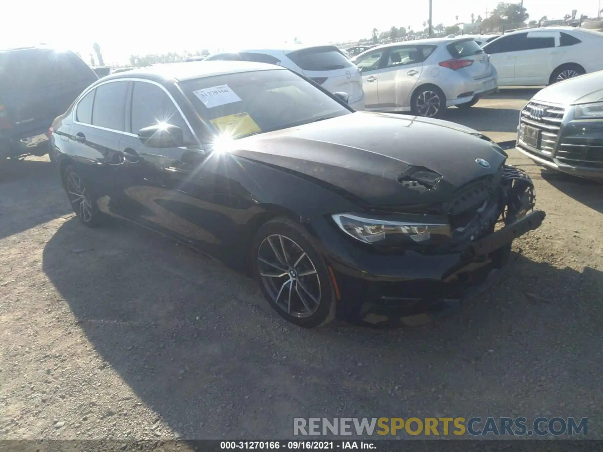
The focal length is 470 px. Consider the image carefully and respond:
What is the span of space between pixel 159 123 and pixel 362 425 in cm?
277

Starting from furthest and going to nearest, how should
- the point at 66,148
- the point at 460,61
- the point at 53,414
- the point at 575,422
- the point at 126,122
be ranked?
the point at 460,61, the point at 66,148, the point at 126,122, the point at 53,414, the point at 575,422

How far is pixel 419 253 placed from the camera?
8.38 ft

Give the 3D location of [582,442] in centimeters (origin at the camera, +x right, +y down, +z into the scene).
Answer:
(129, 100, 216)

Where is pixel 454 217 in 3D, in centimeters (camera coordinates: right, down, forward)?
(87, -5, 267)

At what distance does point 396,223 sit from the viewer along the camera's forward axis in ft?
8.41

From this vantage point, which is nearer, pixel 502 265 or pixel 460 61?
pixel 502 265

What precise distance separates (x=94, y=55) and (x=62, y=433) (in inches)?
1471

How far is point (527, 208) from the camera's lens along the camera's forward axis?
3145 millimetres

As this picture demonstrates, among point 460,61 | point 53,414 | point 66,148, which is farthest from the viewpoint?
point 460,61

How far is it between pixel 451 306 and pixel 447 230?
43 centimetres

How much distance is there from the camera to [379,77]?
996cm

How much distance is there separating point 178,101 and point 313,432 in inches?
103

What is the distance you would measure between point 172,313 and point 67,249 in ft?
6.83

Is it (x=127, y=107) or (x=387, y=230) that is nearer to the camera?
(x=387, y=230)

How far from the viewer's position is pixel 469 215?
109 inches

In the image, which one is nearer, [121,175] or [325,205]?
[325,205]

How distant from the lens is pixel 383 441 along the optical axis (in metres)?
2.30

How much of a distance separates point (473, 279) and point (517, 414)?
0.75 m

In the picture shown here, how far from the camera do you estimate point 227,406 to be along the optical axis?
8.54 ft

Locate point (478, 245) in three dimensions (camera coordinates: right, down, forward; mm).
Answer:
(992, 109, 2637)

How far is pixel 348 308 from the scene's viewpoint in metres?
2.71

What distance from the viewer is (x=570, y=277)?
10.9ft
